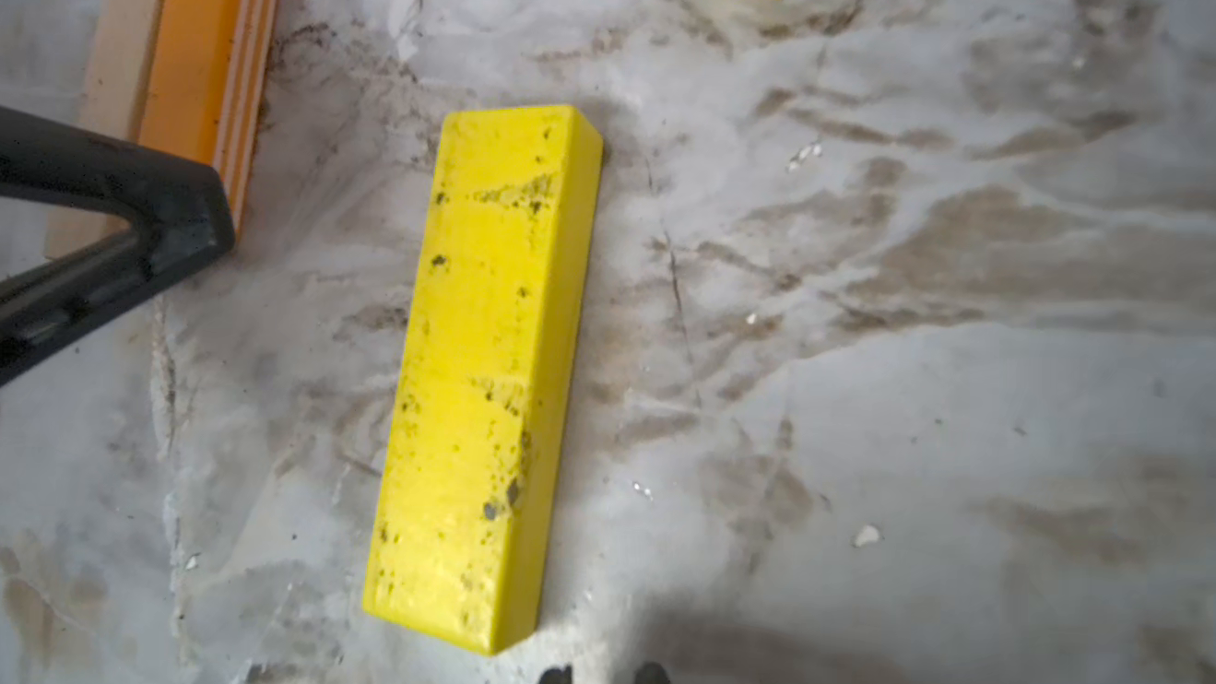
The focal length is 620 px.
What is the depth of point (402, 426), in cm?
11.4
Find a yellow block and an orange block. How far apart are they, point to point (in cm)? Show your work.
Yellow block: pixel (459, 545), depth ≈ 10.5 cm
Orange block: pixel (213, 41), depth ≈ 15.8 cm
Difference across the image ≈ 12.8 cm
Depth difference = 15.8 - 10.5 = 5.3 cm
Distance = √(difference across the image² + depth difference²) = √(12.8² + 5.3²) = 13.9 cm
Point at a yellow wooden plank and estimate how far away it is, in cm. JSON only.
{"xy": [121, 53], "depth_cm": 17.6}
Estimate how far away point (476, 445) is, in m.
0.107
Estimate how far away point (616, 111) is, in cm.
12.2
